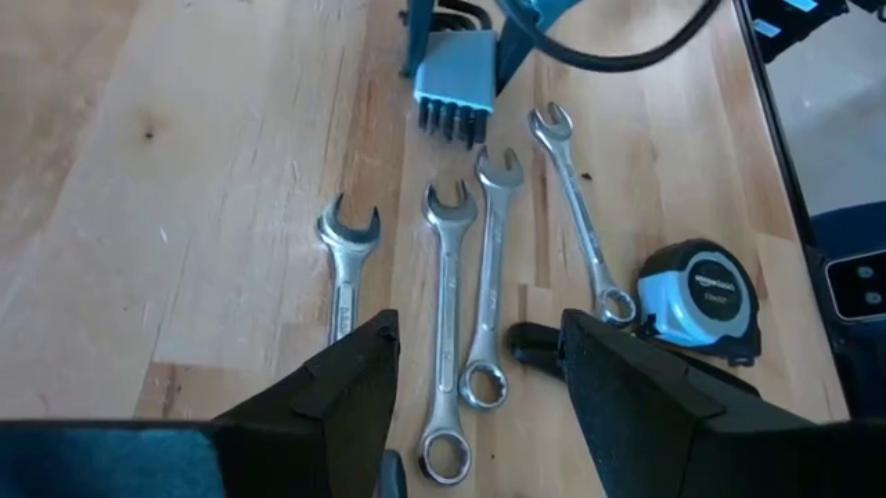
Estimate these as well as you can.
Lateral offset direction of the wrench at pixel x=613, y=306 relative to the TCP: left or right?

right

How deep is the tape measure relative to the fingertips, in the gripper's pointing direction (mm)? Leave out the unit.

114

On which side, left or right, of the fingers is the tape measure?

right

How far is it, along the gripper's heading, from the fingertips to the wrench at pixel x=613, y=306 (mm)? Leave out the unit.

126

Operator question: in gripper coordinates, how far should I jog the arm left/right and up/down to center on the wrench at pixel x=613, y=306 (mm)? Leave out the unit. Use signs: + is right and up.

[82, -57]

